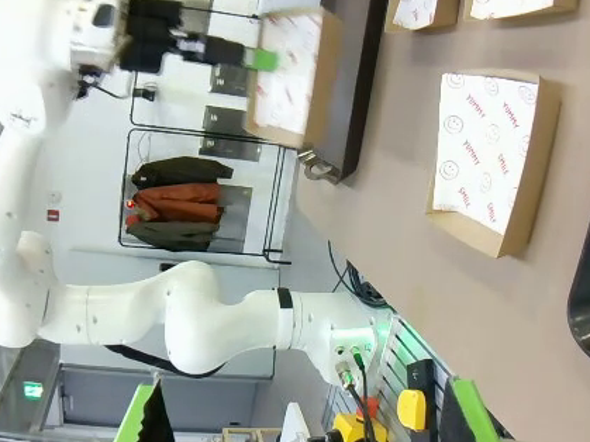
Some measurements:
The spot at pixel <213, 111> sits 4.18 m from the camera.
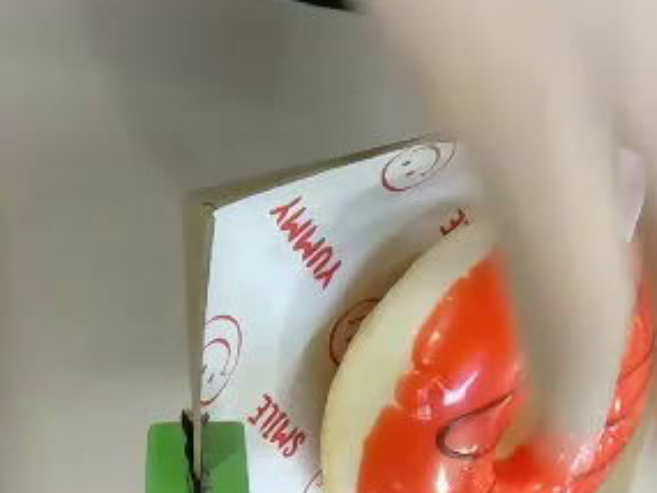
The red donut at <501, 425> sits 0.17 m from the camera.
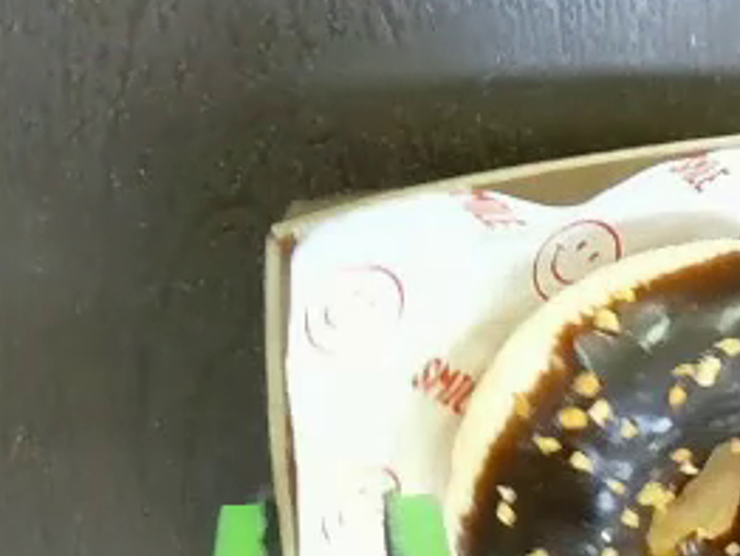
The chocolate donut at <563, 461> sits 0.17 m from the camera.
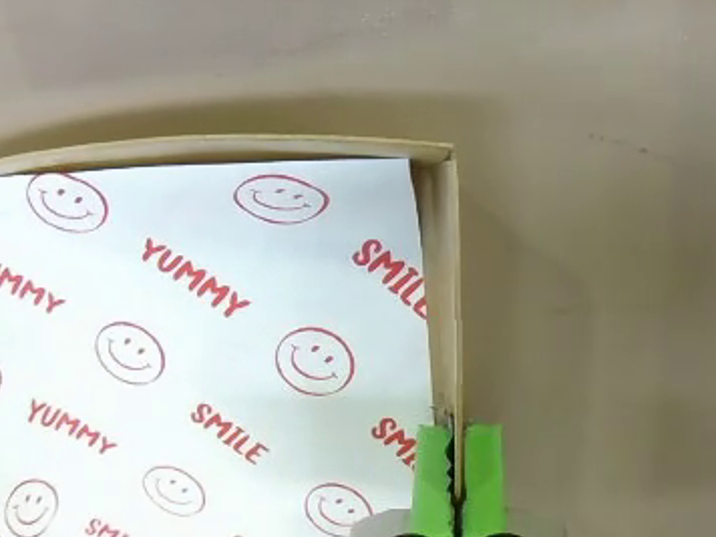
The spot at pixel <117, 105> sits 0.15 m from the camera.
